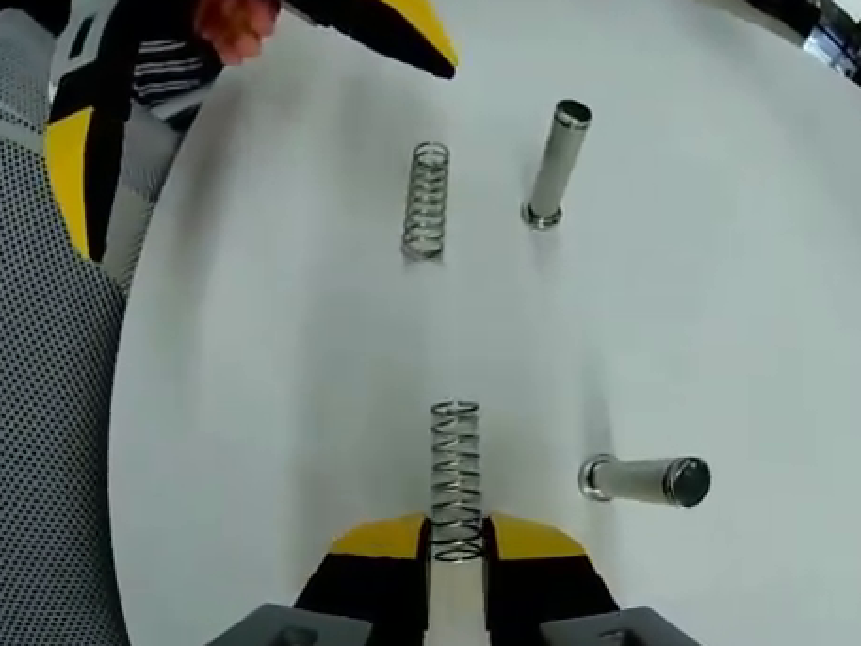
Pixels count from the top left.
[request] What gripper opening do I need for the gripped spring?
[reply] 0.015 m
